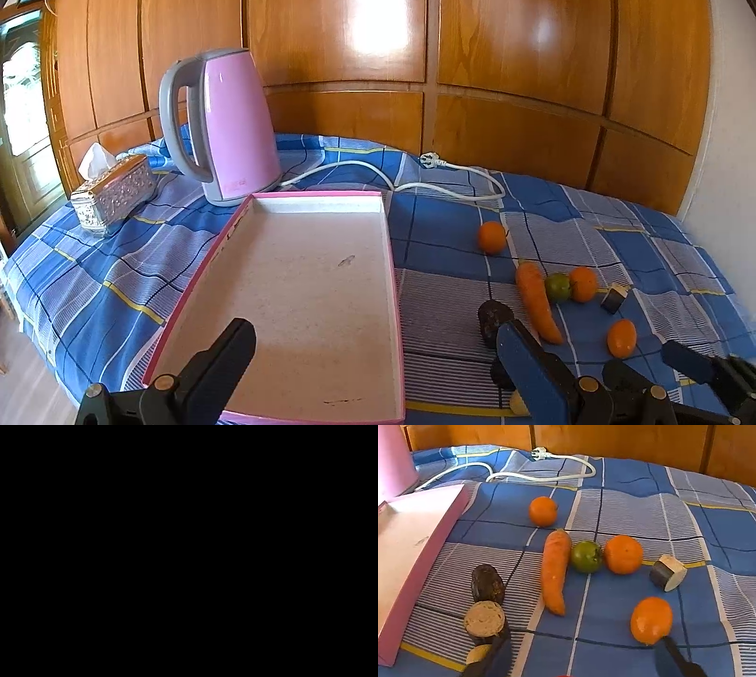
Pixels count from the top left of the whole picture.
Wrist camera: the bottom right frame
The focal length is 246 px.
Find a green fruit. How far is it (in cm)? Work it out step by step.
Position in the image: (586, 556)
Edge pixels: (586, 540), (586, 574)
Apparent span = 574 - 540 = 34 px
Real span ≈ 3.2 cm
Depth = focal length · real span / apparent span = 246 · 3.2 / 34 = 23.2 cm
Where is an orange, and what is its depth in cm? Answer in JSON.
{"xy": [651, 619], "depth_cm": 18.0}
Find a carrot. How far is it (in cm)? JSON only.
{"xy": [555, 570], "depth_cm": 22.7}
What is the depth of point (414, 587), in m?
0.205
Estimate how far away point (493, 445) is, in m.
0.492
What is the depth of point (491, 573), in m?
0.204
